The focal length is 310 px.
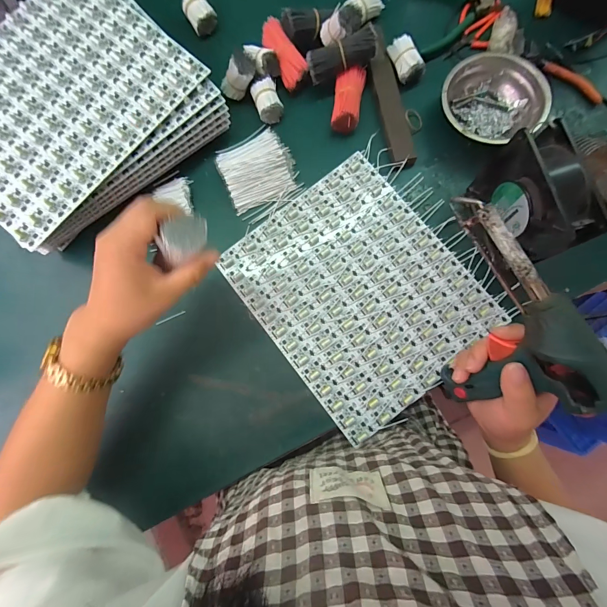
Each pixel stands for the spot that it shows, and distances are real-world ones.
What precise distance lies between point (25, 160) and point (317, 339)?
1.292 feet

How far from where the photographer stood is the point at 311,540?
8.00 inches

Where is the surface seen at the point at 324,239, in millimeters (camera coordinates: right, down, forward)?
(27, -83, 402)

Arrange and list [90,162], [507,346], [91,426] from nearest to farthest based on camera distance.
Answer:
[507,346] → [91,426] → [90,162]

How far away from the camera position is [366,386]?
0.372 metres

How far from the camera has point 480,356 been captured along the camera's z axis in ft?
0.961

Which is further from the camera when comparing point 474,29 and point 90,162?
point 474,29

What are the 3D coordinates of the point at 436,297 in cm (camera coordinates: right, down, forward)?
(16.5, -0.7, 38.6)

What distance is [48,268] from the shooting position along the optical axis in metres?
0.453

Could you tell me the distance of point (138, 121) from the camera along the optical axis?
1.177ft

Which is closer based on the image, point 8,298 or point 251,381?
point 251,381

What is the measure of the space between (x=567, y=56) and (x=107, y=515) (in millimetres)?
780

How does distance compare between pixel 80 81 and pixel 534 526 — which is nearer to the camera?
pixel 534 526

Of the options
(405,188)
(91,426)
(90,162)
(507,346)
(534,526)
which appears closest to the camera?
(534,526)

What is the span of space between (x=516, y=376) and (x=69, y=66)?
0.577m

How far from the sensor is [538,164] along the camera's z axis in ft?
0.955

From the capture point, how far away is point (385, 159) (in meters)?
0.420

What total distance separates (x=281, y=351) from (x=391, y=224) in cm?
21.5

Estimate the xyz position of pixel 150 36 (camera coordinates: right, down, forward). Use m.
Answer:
(-0.184, -0.320, 0.373)

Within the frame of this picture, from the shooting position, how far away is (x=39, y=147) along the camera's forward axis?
0.354m

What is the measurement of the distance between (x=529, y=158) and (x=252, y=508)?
400 mm

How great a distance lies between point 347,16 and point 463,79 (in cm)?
17.2

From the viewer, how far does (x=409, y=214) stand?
1.320ft
